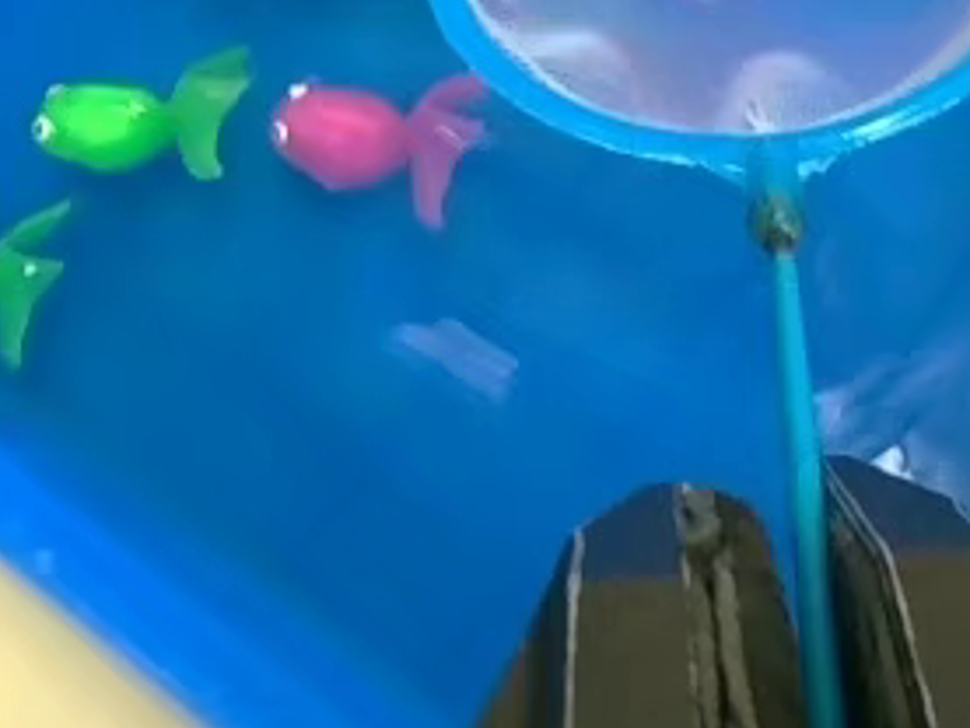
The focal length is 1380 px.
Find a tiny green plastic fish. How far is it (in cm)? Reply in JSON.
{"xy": [106, 127], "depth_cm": 23.4}
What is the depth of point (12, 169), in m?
0.242
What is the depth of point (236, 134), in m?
0.240
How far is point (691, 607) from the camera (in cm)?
7.2
